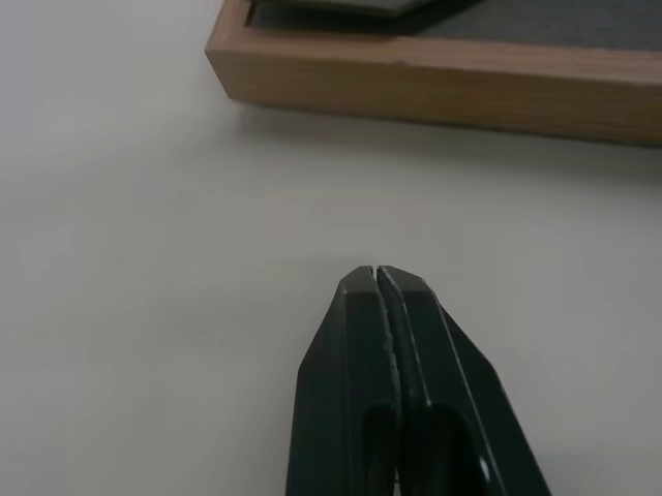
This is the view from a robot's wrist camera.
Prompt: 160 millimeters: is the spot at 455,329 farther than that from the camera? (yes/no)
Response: No.

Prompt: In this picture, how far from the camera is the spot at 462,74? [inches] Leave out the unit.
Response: 4.2

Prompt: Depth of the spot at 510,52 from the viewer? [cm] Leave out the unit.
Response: 10.7

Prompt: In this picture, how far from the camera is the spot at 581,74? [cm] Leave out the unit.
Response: 10.2

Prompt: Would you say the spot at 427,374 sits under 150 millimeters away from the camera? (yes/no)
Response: Yes.

